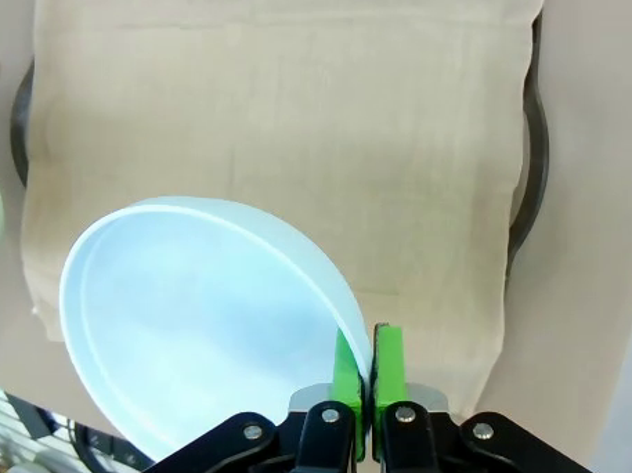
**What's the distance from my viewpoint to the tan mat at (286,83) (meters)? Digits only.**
0.343

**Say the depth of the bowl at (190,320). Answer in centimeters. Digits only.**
17.4

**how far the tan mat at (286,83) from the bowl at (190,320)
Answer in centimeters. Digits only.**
21.9

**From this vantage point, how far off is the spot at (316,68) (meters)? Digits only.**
0.337

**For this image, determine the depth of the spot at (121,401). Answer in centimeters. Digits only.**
18.0

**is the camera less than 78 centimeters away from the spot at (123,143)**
Yes

